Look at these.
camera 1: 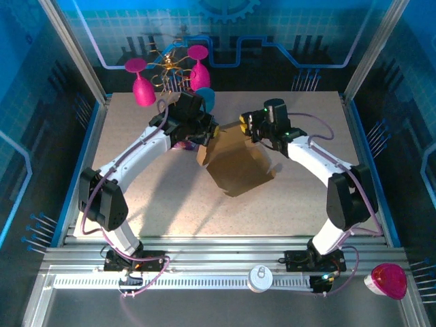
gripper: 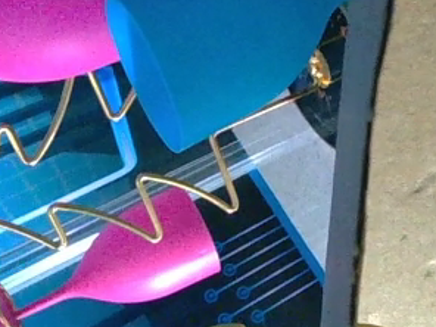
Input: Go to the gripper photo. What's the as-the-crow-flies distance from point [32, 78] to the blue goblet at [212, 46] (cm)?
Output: 12.2
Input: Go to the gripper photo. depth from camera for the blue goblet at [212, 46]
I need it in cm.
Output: 25.8
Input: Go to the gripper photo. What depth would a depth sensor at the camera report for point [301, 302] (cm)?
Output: 77.6
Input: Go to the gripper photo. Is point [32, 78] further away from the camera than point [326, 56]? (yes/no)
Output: no
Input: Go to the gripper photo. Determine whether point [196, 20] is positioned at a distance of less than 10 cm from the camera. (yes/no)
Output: no
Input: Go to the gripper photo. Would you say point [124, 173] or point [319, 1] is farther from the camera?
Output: point [124, 173]
